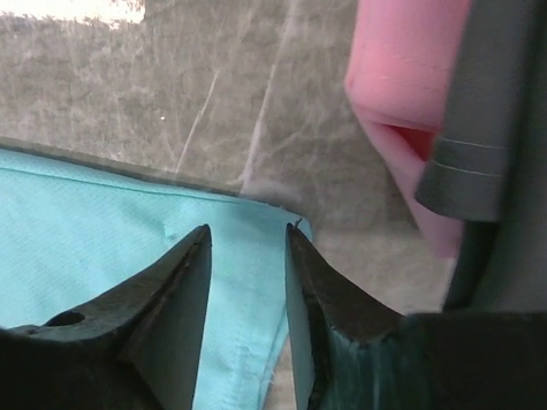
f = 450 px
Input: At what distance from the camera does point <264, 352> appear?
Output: 197 mm or so.
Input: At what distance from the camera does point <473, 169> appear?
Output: 108 mm or so.
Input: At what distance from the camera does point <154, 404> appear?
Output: 81 mm or so.
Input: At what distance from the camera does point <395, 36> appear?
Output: 125 mm or so.
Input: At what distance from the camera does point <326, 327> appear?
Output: 72 mm or so.
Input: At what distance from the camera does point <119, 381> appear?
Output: 62 mm or so.
